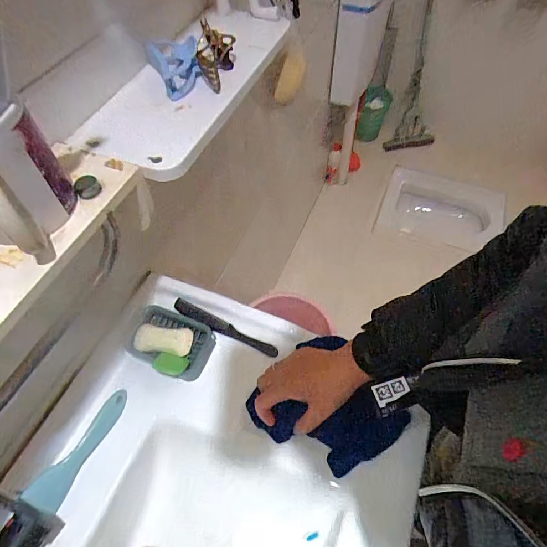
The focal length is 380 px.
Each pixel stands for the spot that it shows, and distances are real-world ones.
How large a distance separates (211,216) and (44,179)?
1.209m

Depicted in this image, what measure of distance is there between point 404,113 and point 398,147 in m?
0.171

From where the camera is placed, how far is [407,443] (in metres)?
0.473

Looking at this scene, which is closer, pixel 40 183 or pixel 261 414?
pixel 40 183

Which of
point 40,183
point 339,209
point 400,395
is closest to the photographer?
point 40,183

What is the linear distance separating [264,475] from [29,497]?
0.918 feet

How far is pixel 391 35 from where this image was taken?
1.413 metres

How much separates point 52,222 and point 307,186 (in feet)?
5.052

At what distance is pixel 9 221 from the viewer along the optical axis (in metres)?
0.247

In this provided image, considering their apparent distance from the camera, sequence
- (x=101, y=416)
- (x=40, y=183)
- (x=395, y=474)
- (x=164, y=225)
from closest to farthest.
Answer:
(x=40, y=183)
(x=395, y=474)
(x=101, y=416)
(x=164, y=225)

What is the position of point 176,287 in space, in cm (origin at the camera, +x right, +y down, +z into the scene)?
(-15.4, 2.2, 59.7)

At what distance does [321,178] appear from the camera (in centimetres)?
177.1

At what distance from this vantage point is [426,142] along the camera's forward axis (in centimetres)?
202.2

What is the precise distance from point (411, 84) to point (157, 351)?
5.820 feet

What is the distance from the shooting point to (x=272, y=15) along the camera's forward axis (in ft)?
1.649

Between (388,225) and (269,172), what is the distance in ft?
2.407

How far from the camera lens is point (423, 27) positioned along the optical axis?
151.9 cm

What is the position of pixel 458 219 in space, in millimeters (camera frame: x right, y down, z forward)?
(912, -267, 1855)

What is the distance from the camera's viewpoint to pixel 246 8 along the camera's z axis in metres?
0.503

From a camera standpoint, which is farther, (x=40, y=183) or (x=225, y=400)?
(x=225, y=400)

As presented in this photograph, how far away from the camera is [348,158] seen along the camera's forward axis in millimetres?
1894

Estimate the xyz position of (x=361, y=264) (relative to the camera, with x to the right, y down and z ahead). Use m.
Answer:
(0.521, -0.054, 2.213)

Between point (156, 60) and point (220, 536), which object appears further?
point (220, 536)
